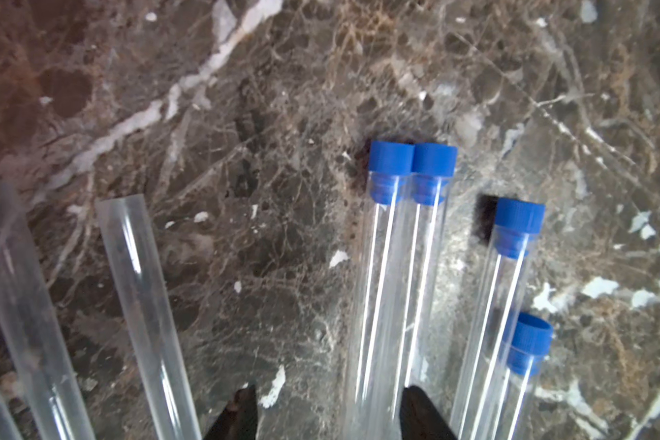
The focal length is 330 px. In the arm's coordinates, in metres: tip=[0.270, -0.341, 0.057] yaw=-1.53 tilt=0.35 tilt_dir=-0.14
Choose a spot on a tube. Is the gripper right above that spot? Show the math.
Tube: pixel (127, 236)
Going straight down, the gripper lands at: (319, 333)
Offset right in the picture ~ -0.072 m
Offset up in the picture ~ 0.039 m
Picture right, in the arm's axes = (cos(yaw), sin(yaw)) = (cos(-1.53), sin(-1.53)) = (0.041, -0.999)
Picture up, in the arm's axes = (-sin(yaw), cos(yaw)) = (0.999, 0.041)
Move = offset right * picture right + offset up * picture up = -0.072 * (0.041, -0.999) + 0.039 * (0.999, 0.041) = (0.036, 0.074) m
Goal = tip + move = (0.270, -0.341) + (0.036, 0.074) = (0.306, -0.267) m
Distance to move = sqrt(0.036**2 + 0.074**2) = 0.082 m
Lined up (within 0.02 m)? 0.082 >= 0.02, so no
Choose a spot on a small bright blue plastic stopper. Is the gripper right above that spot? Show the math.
Small bright blue plastic stopper: pixel (389, 160)
Going straight down, the gripper lands at: (319, 333)
Offset right in the picture ~ 0.024 m
Offset up in the picture ~ 0.065 m
Picture right, in the arm's axes = (cos(yaw), sin(yaw)) = (cos(-1.53), sin(-1.53)) = (0.041, -0.999)
Picture up, in the arm's axes = (-sin(yaw), cos(yaw)) = (0.999, 0.041)
Move = offset right * picture right + offset up * picture up = 0.024 * (0.041, -0.999) + 0.065 * (0.999, 0.041) = (0.066, -0.021) m
Goal = tip + move = (0.270, -0.341) + (0.066, -0.021) = (0.336, -0.362) m
Distance to move = sqrt(0.066**2 + (-0.021)**2) = 0.069 m
Lined up (within 0.02 m)? 0.069 >= 0.02, so no
